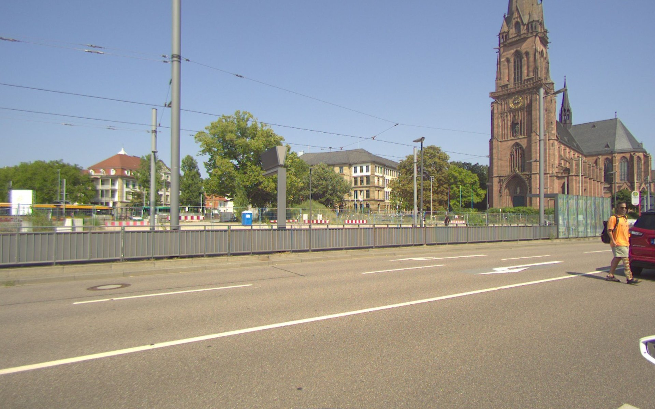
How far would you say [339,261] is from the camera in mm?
10434

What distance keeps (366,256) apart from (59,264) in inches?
338

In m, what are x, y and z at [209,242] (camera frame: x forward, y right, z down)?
(10.22, -3.66, 1.03)

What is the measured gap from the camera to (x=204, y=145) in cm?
5934

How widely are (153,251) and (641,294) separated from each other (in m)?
11.1

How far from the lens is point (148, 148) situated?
61.1ft

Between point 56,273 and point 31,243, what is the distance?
3.53ft

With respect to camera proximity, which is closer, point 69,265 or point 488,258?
point 69,265

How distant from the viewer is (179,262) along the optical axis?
959 cm

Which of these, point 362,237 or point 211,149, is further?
point 211,149

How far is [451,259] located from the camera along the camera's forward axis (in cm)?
1094

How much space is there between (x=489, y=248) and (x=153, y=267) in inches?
532

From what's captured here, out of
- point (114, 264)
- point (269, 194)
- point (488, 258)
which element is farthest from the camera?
point (269, 194)

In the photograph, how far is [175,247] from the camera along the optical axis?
9.73 m

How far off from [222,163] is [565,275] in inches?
2425

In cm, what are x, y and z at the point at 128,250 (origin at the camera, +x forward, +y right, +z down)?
(916, -549, 115)

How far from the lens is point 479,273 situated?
7.95 m

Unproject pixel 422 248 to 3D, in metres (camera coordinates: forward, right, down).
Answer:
(14.00, 3.87, 1.66)

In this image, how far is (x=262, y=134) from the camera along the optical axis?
64.9 meters

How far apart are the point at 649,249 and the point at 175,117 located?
1261 cm

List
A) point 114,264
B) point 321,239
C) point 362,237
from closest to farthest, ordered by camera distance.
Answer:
1. point 114,264
2. point 321,239
3. point 362,237

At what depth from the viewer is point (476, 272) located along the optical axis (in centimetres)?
815

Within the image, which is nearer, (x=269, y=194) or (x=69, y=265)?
(x=69, y=265)
